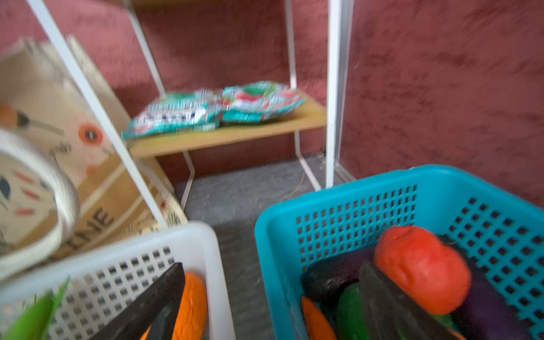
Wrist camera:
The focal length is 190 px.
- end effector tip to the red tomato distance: 15 centimetres
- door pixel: door not visible
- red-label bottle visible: no
